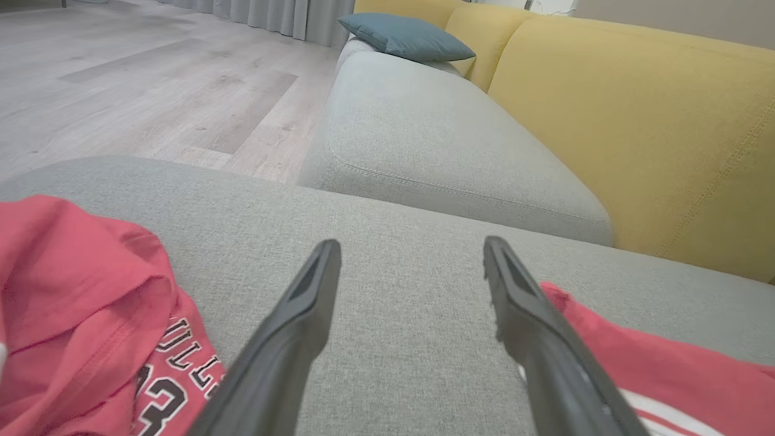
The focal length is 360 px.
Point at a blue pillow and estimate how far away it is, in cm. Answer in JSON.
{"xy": [404, 37], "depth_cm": 149.5}
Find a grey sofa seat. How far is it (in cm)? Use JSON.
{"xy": [414, 397], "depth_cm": 19.5}
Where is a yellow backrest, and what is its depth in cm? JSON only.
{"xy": [715, 134], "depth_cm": 55.8}
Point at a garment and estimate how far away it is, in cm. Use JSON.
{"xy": [67, 310], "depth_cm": 15.4}
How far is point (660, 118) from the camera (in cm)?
66.1
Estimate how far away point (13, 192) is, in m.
0.27
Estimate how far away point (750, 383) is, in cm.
22.9
